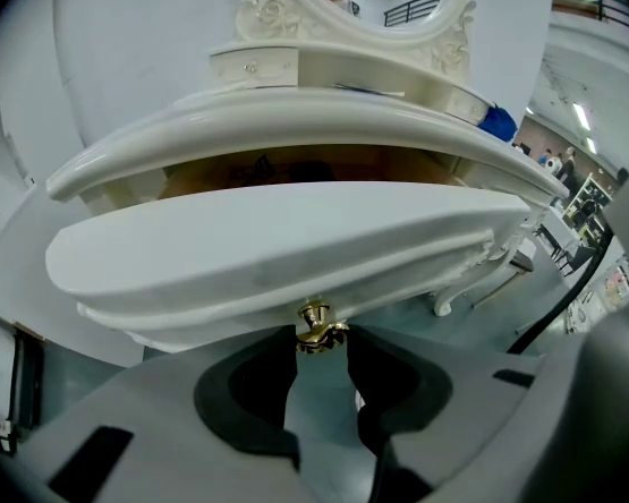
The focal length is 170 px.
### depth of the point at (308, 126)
Its depth is about 8 cm.

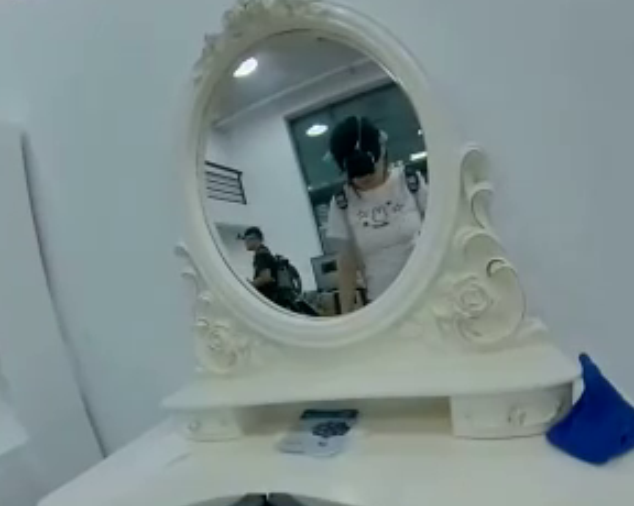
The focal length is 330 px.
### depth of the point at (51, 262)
Its depth is about 95 cm.

